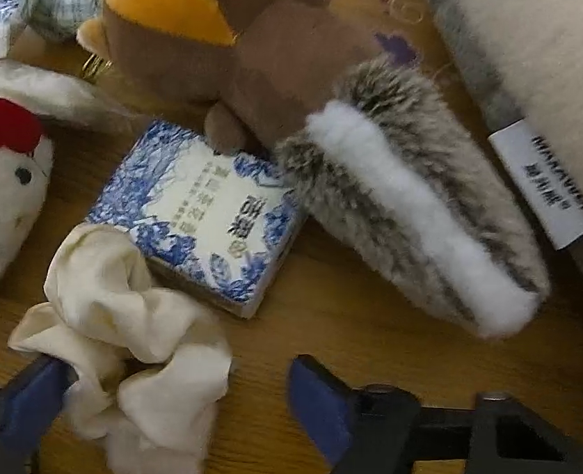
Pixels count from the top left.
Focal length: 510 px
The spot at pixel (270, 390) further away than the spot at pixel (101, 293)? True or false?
true
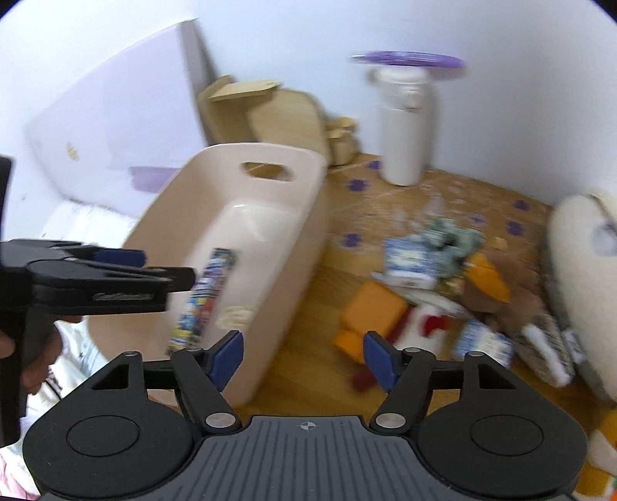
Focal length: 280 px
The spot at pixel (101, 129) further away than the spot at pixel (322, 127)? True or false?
true
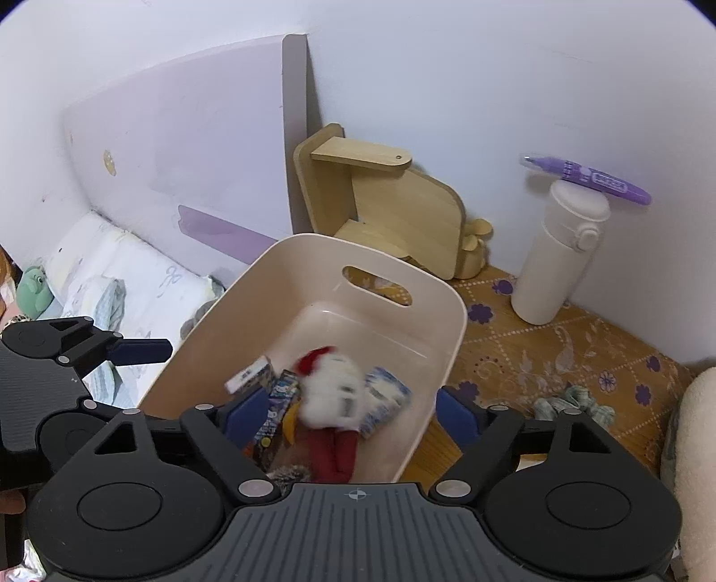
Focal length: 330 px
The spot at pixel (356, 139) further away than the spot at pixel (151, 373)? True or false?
false
